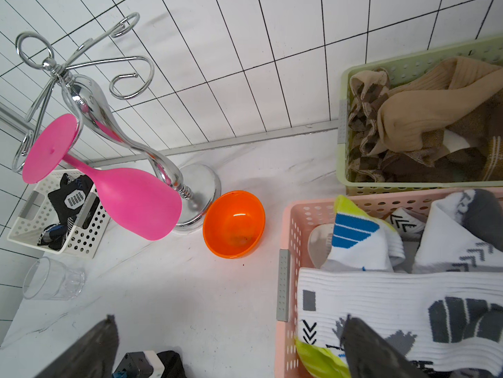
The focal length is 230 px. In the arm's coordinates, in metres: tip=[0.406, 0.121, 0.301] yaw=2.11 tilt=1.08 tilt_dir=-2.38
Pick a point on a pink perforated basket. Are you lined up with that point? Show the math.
Pink perforated basket: at (296, 231)
Spot straight below the gripper: (305, 352)
Gap right in the picture ≈ 0.011 m (measured in the arm's xy plane; from this camera angle, the point appears left of the landing spot)
Gap up in the picture ≈ 0.139 m
Picture right, in the arm's axes = (cos(yaw), sin(yaw)) = (cos(2.11), sin(2.11)) = (-0.513, 0.858)
Picture up, in the arm's axes = (-sin(yaw), cos(yaw)) = (-0.858, -0.513)
Move = gap right * picture right + gap up * picture up = 0.011 * (-0.513, 0.858) + 0.139 * (-0.858, -0.513) = (-0.125, -0.062) m
Goal = tip + move = (0.406, 0.121) + (-0.125, -0.062) = (0.281, 0.059) m
Distance to move = sqrt((-0.125)^2 + (-0.062)^2) = 0.140 m
Lined up (within 0.02 m)? 0.140 >= 0.02, so no
